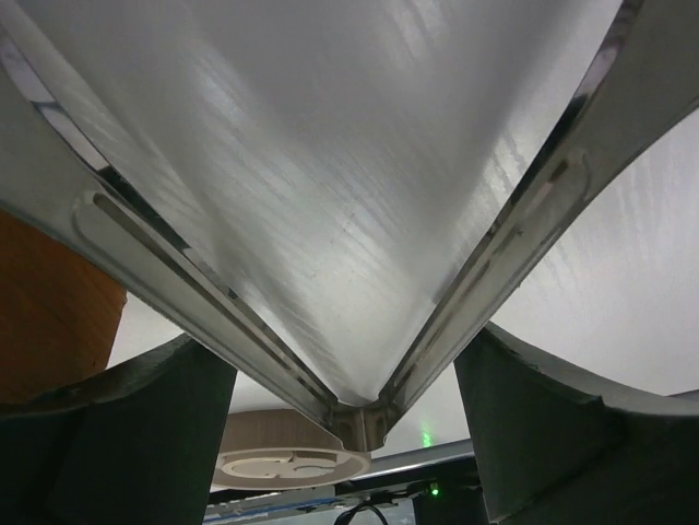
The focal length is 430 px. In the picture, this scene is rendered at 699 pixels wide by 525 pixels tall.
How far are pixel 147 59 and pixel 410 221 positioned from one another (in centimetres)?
7.2

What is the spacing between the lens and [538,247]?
77mm

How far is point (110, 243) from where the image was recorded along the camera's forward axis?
69mm

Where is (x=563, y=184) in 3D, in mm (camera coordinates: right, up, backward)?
(35, 13, -69)

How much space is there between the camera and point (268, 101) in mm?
86

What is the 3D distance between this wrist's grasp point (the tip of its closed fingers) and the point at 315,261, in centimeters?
2.8

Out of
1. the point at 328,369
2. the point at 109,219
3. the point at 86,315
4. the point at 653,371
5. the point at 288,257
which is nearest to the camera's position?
the point at 109,219

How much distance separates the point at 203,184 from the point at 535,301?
123mm

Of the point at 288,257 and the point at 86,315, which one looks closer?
the point at 86,315

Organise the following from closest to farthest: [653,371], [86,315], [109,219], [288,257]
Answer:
[109,219]
[86,315]
[288,257]
[653,371]

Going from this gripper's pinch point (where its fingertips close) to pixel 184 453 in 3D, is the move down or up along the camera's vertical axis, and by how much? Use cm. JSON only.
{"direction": "down", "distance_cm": 2.7}

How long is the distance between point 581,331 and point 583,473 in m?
0.13

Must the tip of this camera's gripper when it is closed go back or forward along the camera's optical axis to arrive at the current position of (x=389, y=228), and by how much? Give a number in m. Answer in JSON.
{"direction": "back", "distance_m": 0.030}

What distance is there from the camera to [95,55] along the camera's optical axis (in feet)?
0.25

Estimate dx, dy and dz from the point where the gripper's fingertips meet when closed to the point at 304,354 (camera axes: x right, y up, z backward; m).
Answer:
(-0.017, -0.021, -0.029)

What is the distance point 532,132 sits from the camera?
0.10m

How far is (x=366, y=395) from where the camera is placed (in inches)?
8.67

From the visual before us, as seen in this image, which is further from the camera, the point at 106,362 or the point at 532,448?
the point at 106,362

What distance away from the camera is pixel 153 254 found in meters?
0.08

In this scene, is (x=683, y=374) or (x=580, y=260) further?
(x=683, y=374)

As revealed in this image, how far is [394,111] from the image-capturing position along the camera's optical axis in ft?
0.30

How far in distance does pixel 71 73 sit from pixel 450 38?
71 mm

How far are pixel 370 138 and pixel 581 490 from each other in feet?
0.25

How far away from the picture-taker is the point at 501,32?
7.9 cm

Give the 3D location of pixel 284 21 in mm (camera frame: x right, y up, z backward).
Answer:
(-11, 43, -75)

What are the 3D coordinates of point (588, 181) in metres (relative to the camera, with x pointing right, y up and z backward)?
(0.037, 0.013, -0.065)
